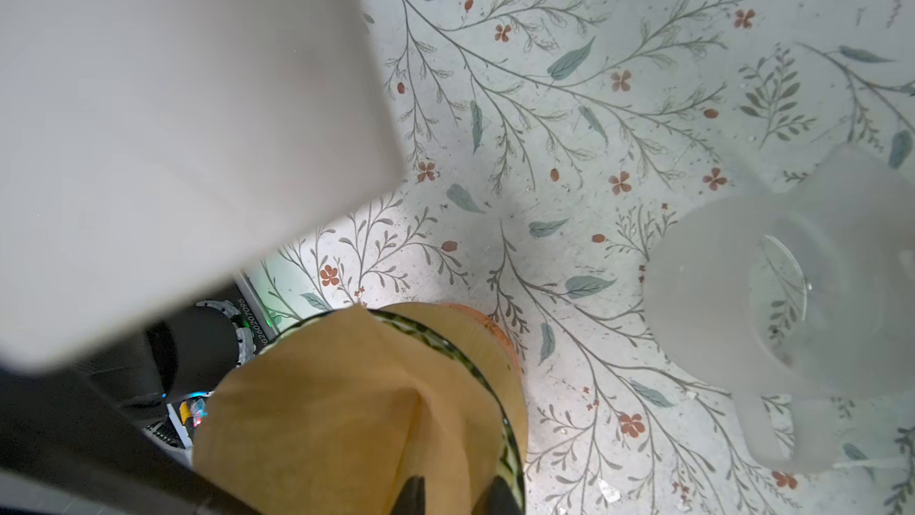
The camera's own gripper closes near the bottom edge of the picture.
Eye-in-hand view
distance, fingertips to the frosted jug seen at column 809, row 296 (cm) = 24.5
